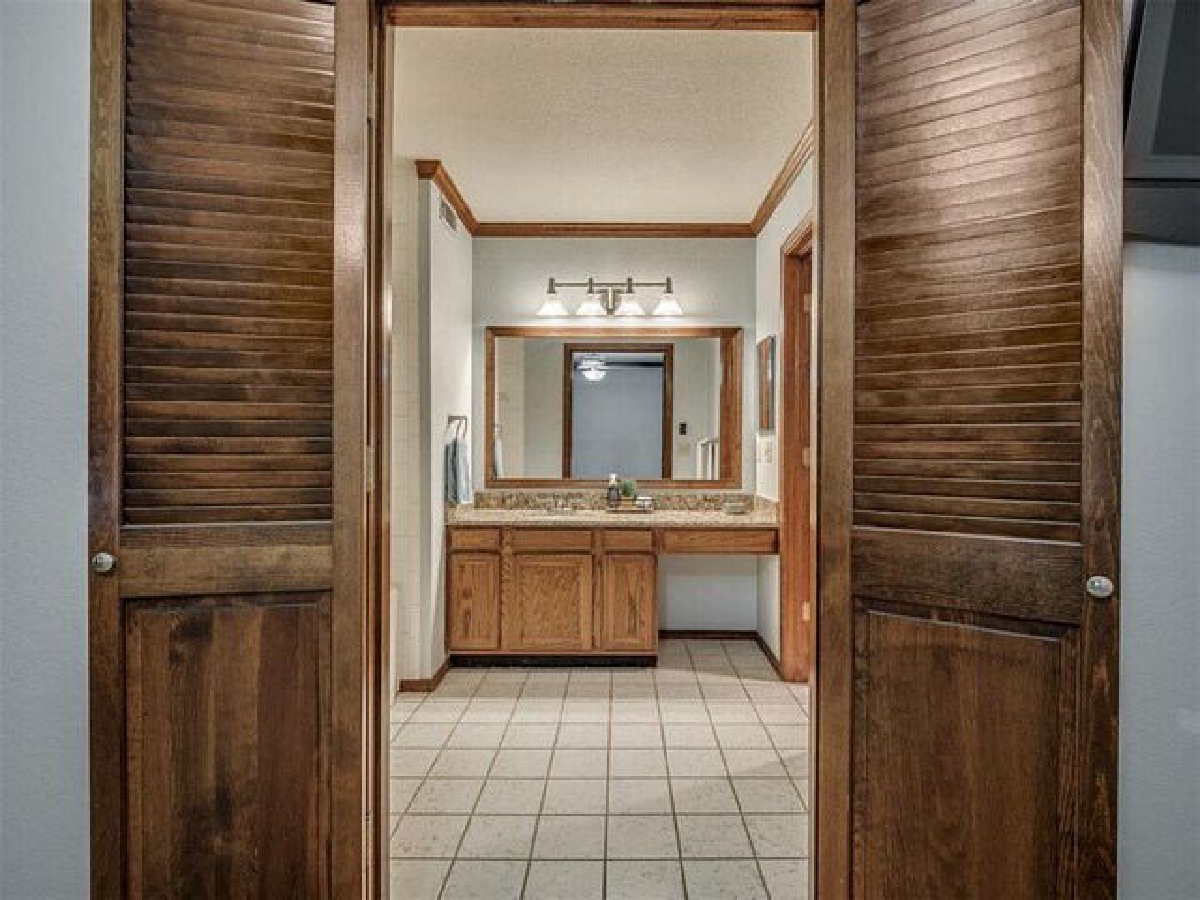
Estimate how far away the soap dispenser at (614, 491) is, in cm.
437.9
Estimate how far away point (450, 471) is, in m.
3.87
